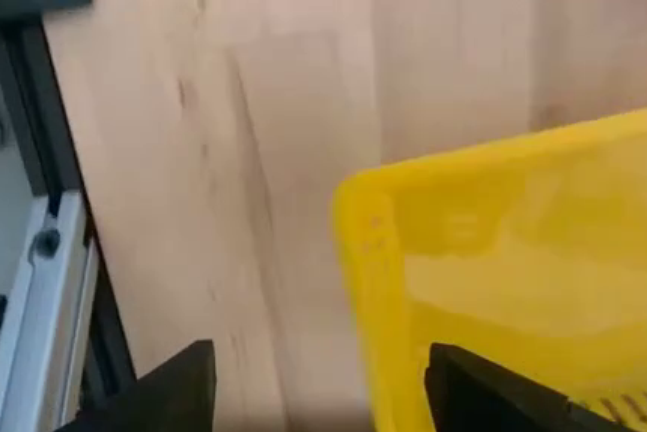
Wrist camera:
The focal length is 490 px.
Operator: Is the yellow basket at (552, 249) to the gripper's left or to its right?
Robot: right
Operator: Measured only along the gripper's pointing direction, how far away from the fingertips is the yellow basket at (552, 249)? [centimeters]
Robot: 5.8
